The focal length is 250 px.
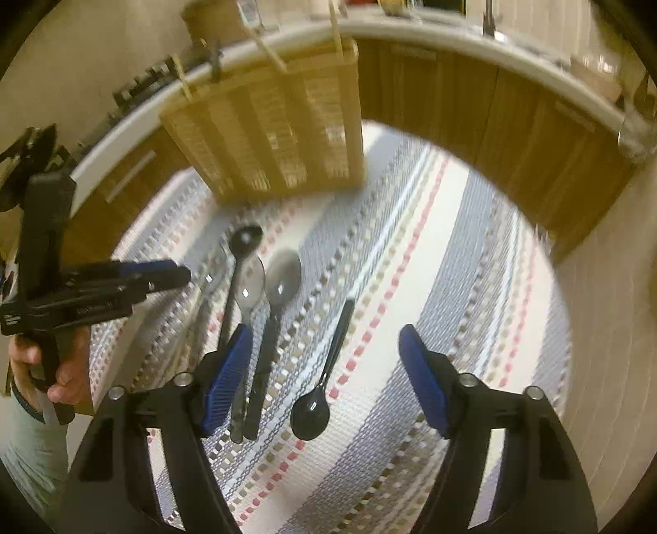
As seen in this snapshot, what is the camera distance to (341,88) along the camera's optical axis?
0.156 meters

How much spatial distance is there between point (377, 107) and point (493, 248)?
773 millimetres

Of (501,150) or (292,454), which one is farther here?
(501,150)

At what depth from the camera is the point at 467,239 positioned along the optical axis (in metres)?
0.222

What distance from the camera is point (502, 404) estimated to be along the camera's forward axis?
62 mm

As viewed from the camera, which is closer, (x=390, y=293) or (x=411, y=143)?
(x=390, y=293)

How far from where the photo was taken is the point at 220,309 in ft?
0.754

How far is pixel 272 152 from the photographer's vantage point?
21.3 cm

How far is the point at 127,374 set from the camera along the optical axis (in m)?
0.216

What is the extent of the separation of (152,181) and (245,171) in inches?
14.47

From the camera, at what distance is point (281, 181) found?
0.817 feet

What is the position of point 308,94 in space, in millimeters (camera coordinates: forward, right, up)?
(159, -14, 132)

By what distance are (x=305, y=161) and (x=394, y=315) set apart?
0.162 m

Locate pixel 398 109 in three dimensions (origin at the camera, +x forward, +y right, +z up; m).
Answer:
(0.714, 0.244, 0.537)

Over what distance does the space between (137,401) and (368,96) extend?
0.962 metres

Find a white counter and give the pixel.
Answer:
[410,32]

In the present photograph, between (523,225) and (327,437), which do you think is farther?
(523,225)

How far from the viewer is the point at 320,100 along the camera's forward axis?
0.166 meters

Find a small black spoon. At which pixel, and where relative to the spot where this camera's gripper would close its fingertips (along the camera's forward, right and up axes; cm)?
(324, 374), offset (6.5, -0.4, -5.1)
